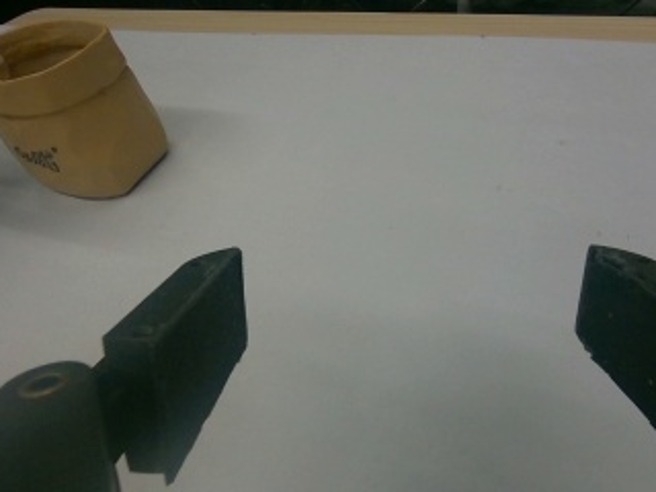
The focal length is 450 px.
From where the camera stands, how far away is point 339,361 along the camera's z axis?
0.175m

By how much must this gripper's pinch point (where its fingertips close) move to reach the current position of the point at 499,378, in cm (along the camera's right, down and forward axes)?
(4.3, 4.2, 4.6)

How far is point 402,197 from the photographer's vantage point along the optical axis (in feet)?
0.749

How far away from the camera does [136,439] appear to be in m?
0.068

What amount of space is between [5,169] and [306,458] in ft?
0.965

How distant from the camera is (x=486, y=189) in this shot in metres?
0.220

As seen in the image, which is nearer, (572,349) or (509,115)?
(572,349)

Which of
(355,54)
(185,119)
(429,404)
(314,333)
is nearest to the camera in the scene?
(429,404)

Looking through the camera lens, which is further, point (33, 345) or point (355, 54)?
point (355, 54)

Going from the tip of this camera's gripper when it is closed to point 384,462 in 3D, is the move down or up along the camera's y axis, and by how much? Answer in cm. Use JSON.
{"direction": "down", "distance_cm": 6.6}

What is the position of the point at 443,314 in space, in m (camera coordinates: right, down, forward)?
(0.048, 0.028, 0.179)

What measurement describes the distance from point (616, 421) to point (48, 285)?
25.6 centimetres

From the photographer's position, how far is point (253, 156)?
10.85 inches

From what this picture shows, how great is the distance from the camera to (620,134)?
0.229 meters

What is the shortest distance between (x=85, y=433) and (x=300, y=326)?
0.448 feet

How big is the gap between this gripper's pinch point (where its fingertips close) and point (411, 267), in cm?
8.9

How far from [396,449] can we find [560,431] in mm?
55

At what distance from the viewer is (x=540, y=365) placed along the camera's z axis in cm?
15.7

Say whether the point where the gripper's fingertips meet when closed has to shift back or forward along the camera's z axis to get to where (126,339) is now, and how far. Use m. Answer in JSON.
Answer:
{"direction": "back", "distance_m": 0.045}

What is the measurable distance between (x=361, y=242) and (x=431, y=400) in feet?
0.272

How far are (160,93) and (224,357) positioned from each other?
12.61 inches

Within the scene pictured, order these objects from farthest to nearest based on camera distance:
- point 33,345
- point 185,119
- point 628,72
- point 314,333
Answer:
point 185,119 → point 628,72 → point 33,345 → point 314,333

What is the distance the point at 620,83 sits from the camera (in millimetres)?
258

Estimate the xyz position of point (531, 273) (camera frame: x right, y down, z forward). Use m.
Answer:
(0.087, 0.012, 0.183)

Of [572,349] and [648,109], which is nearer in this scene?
[572,349]

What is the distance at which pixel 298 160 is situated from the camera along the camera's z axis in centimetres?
26.4

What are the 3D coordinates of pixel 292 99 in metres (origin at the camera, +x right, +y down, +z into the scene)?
(-0.024, -0.102, 0.312)
